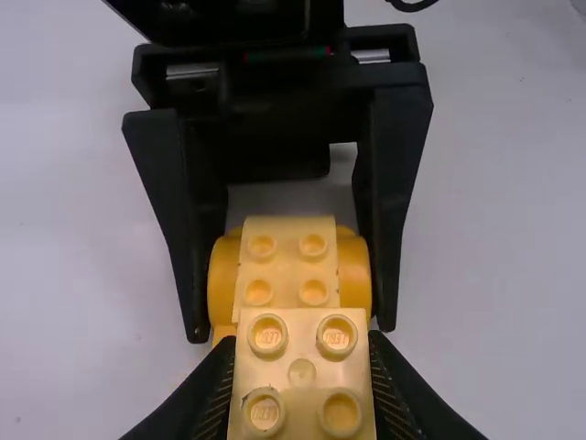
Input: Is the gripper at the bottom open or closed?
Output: It is closed on the object between its fingers.
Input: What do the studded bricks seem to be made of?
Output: Molded plastic
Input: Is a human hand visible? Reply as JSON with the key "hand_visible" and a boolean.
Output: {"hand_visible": false}
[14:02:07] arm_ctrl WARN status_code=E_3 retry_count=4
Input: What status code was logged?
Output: E_3
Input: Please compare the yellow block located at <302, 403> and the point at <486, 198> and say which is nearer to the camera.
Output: The yellow block located at <302, 403>.
